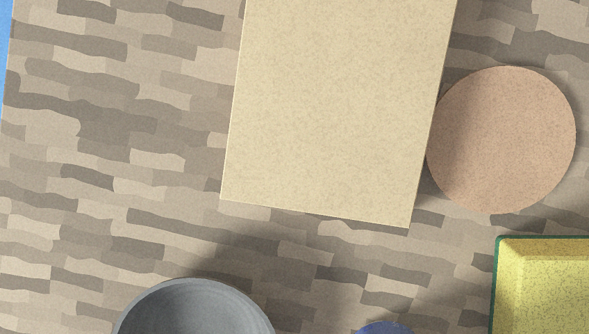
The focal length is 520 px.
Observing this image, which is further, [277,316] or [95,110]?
[277,316]

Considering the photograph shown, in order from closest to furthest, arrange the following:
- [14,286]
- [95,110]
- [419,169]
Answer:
[419,169] < [95,110] < [14,286]

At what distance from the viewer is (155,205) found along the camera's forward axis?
33.5cm

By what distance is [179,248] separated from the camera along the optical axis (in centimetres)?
34.1

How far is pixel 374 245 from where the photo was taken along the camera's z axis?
33.9 centimetres

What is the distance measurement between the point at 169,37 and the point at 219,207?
0.109 metres

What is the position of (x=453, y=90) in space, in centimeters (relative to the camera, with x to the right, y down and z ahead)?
(9.6, -4.6, 31.5)

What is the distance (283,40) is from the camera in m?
0.287

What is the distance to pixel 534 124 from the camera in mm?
318

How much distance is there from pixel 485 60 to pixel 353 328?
0.192 metres

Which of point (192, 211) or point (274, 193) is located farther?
point (192, 211)

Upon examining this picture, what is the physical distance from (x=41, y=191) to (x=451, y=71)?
26.9cm

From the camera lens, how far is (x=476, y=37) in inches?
12.30

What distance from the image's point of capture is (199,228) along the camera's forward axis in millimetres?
338

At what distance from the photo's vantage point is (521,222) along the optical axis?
0.335 meters

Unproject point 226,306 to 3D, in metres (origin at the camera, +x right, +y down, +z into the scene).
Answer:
(-0.045, 0.092, 0.344)

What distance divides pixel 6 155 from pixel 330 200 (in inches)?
8.13
